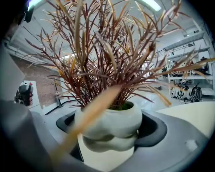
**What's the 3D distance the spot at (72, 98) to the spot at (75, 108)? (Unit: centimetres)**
194.5 centimetres.

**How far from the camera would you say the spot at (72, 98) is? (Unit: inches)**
137.7 inches.

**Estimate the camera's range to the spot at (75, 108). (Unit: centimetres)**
203.7 centimetres.

